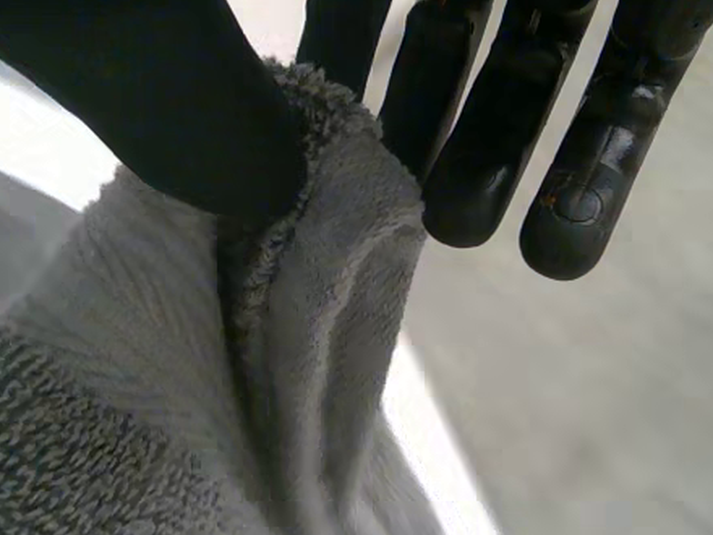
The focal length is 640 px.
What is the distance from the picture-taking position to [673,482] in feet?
1.772

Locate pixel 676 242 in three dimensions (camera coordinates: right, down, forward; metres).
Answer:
(0.305, -0.024, 0.601)

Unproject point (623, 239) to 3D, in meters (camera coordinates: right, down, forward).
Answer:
(0.265, -0.028, 0.629)

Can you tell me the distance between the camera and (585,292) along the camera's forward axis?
63.1cm

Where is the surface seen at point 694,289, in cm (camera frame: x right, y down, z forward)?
(31.1, 2.0, 57.9)

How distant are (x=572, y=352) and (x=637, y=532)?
0.547 feet

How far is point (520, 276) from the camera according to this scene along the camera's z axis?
26.44 inches

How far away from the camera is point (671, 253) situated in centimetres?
60.0

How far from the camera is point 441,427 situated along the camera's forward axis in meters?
0.646

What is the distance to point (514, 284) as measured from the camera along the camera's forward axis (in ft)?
2.208

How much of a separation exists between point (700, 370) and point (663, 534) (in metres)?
0.143

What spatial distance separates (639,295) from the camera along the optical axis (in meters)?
0.603

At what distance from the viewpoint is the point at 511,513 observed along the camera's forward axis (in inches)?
23.72

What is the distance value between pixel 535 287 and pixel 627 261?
0.093m

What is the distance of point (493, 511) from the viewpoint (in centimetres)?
61.1

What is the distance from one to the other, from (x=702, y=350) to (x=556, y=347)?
130 mm

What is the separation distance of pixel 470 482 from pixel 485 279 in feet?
0.690

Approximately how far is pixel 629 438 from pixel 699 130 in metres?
0.310
